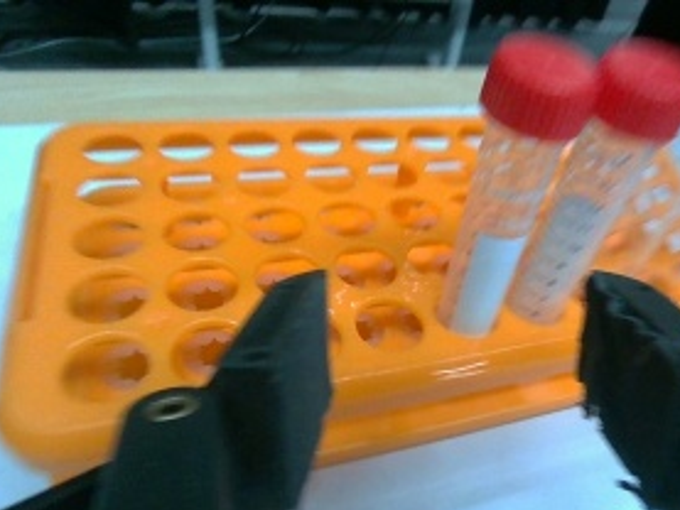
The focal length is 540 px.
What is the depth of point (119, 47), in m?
1.59
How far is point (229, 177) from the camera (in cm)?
17.5
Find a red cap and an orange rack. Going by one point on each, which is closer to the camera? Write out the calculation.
Red cap: pixel (538, 82), depth ≈ 9.7 cm
Orange rack: pixel (185, 212), depth ≈ 15.9 cm
Compare the depths: 9.7 < 15.9
Closer: red cap
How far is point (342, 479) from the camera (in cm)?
16.1
